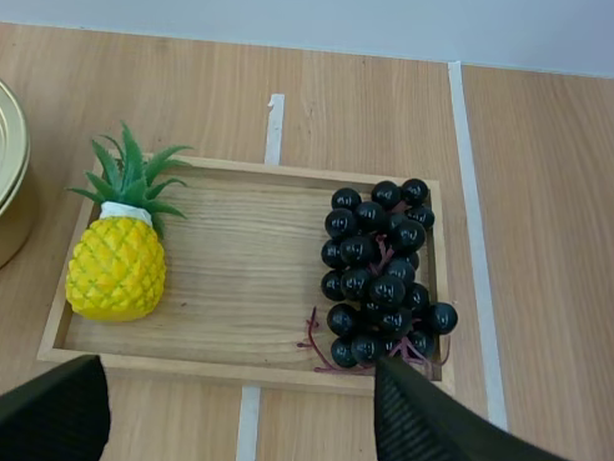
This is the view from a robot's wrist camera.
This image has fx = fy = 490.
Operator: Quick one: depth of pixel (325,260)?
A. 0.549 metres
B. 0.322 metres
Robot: B
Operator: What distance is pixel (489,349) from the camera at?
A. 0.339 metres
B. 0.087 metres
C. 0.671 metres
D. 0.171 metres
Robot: A
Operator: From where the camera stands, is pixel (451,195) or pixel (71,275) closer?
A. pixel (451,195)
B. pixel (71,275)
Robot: B
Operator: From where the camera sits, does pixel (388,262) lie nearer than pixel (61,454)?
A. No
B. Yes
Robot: A
